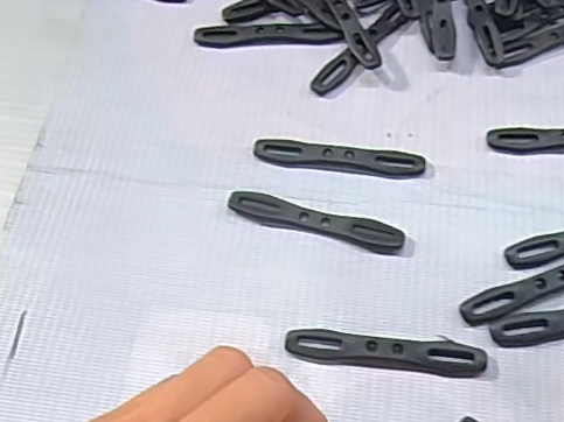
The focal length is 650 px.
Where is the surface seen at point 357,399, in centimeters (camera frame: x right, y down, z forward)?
(2.6, 6.4, 22.1)

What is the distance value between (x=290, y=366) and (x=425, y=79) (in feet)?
0.442

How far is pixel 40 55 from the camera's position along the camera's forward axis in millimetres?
299

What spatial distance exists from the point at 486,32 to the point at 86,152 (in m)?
0.178

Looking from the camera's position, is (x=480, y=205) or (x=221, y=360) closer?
(x=221, y=360)

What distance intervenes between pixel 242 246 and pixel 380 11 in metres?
0.129

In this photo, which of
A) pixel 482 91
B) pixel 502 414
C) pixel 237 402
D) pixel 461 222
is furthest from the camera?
pixel 482 91

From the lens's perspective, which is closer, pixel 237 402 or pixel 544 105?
pixel 237 402

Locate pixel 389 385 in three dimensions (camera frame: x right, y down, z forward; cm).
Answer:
(3.7, 6.0, 22.2)

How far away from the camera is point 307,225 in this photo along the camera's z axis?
25.0 cm

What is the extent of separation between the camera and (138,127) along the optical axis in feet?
0.916

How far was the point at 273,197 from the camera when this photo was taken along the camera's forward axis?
0.256m

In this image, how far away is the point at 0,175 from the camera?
0.273 m

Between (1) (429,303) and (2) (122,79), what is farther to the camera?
(2) (122,79)

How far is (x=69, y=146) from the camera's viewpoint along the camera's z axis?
10.94 inches

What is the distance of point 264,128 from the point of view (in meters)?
0.273

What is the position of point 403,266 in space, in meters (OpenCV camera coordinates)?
(0.045, 0.021, 0.241)

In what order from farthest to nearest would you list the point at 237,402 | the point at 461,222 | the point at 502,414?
the point at 461,222, the point at 502,414, the point at 237,402

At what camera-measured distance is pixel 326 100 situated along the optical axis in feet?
0.910

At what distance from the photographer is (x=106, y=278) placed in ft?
0.818

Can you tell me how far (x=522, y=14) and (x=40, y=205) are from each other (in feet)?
0.722

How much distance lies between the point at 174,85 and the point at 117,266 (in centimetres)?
8.6

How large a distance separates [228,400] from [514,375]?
10.4 cm
